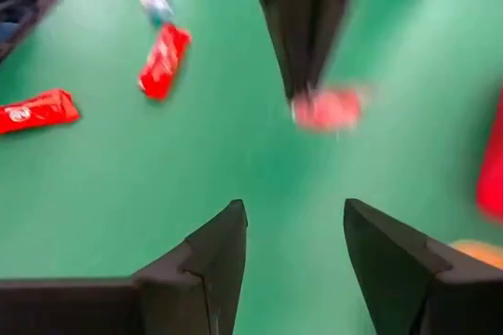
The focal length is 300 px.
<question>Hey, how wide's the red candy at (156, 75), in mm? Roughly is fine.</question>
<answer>The red candy at (156, 75) measures 31 millimeters across.</answer>
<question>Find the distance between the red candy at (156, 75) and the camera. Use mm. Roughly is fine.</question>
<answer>The image puts the red candy at (156, 75) at a depth of 311 millimeters.</answer>
